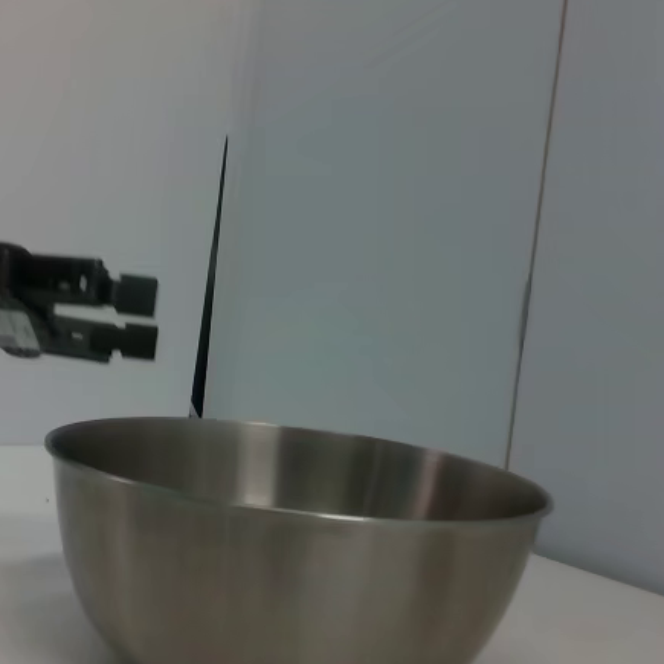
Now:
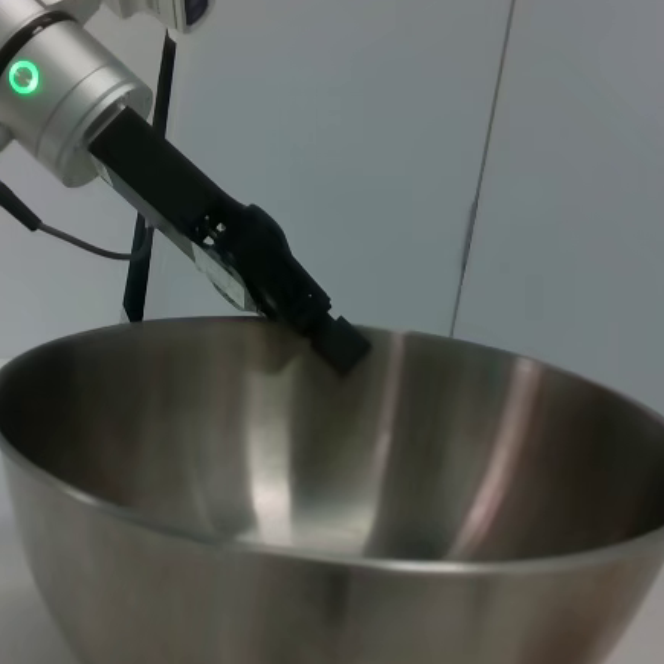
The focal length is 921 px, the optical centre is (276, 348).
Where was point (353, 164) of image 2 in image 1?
[408, 248]
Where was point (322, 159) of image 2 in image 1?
[379, 245]
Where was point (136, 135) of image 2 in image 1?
moved
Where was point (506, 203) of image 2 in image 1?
[558, 281]
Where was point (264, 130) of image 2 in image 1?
[321, 220]
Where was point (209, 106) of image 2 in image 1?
[268, 200]
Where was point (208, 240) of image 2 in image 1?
moved
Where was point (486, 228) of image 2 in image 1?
[541, 304]
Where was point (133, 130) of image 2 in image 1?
moved
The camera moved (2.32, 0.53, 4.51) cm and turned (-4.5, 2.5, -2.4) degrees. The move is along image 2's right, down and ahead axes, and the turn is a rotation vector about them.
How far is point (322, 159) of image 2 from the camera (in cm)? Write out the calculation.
Same point in image 1: (379, 245)
Lens distortion: small
Without the rotation = (379, 245) rotated by (4.5, -2.5, 2.4) degrees = (345, 175)
Shift in x = 345 − 322 = 23 px
Pixels from centre = 345 − 276 = 69 px
Depth = (focal length × move right − pixels from centre × move ahead) ÷ shift = (921 × 2.32 − 69 × 4.51) ÷ 23 = (2136.72 − 311.19) ÷ 23 = 1825.53 ÷ 23 = 79.4 cm
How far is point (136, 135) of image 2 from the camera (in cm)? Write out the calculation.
Same point in image 1: it moved, so can't triangulate
Estimated depth ≈ 39.1 cm
